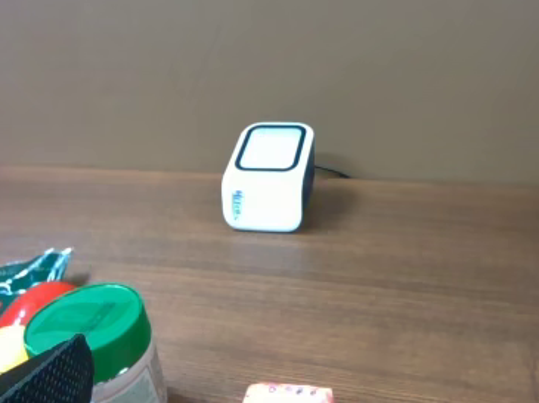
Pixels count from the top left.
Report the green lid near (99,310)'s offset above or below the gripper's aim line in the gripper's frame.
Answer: Down 11.0 centimetres
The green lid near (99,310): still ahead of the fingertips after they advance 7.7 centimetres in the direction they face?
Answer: Yep
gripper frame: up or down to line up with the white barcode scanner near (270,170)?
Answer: Down
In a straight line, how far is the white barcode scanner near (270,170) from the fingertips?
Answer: 43.2 centimetres
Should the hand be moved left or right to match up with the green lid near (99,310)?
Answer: Left
